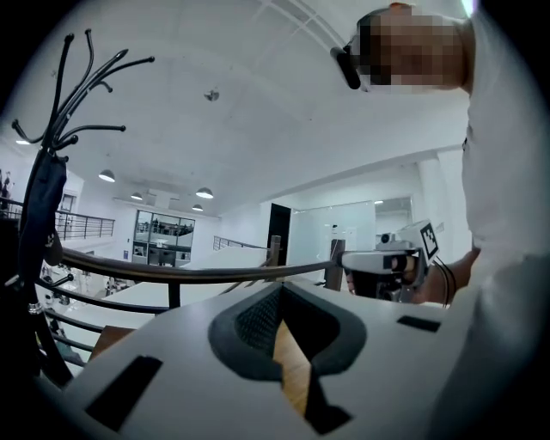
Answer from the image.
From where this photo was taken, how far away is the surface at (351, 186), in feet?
11.1 ft
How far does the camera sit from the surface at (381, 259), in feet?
0.5 ft
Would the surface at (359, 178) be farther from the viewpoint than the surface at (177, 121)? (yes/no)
yes
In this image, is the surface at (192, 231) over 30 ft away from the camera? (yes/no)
no
